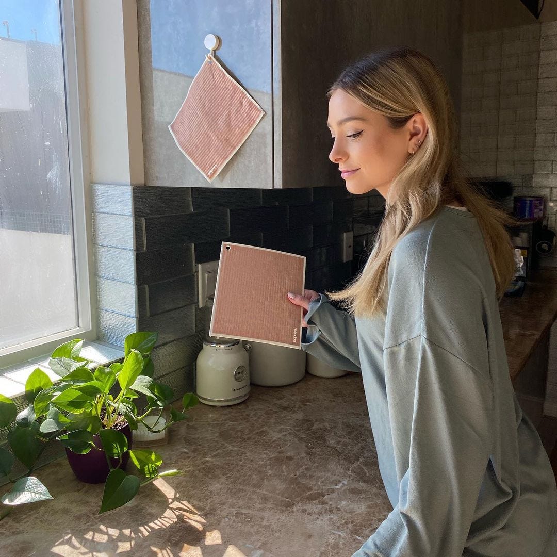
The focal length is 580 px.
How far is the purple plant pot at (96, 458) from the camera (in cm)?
113.2
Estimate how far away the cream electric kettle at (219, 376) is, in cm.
150.3
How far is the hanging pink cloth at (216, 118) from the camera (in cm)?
119.4
